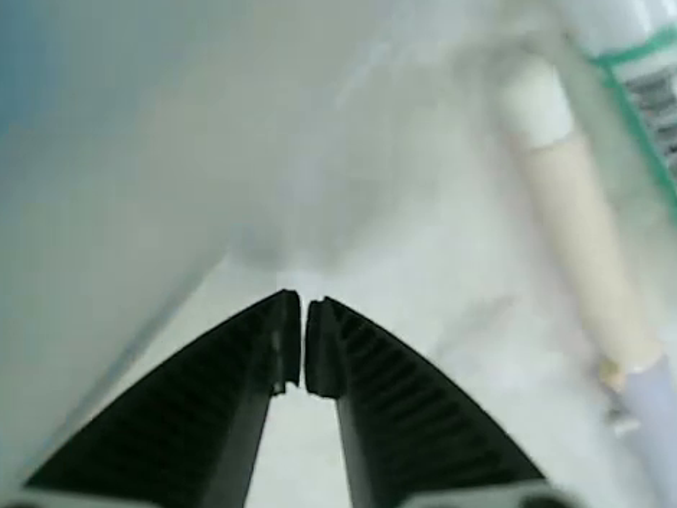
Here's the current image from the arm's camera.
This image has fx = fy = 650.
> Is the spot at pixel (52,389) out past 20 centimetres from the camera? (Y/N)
N.
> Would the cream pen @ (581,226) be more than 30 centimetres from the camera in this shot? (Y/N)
N.
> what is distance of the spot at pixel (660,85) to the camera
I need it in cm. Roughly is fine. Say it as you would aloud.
Ten centimetres.
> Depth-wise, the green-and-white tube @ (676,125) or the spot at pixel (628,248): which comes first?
The green-and-white tube @ (676,125).
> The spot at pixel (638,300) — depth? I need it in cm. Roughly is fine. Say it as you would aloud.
Twelve centimetres.
